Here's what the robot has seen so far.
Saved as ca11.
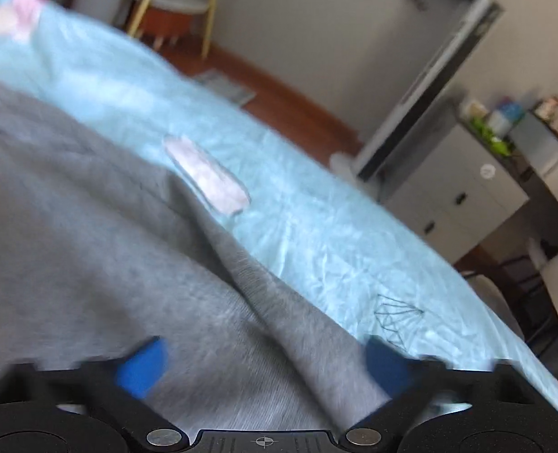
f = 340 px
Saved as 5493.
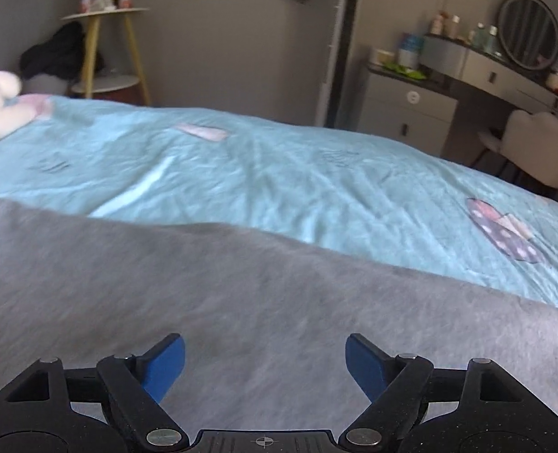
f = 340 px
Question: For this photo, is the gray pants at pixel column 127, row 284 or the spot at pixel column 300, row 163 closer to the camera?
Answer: The gray pants at pixel column 127, row 284

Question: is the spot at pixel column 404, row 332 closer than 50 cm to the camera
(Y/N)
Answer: Y

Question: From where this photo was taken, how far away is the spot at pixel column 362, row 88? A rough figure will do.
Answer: About 130 cm

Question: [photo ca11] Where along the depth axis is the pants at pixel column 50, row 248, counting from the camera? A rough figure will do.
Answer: About 15 cm

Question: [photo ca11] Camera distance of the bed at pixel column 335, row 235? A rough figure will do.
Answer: About 29 cm

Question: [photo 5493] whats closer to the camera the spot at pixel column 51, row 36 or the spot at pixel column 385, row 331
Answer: The spot at pixel column 385, row 331

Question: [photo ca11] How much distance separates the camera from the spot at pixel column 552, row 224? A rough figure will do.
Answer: About 109 cm

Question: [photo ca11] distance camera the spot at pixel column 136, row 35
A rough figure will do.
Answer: About 132 cm

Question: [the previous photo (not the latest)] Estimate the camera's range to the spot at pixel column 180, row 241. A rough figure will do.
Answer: About 19 cm

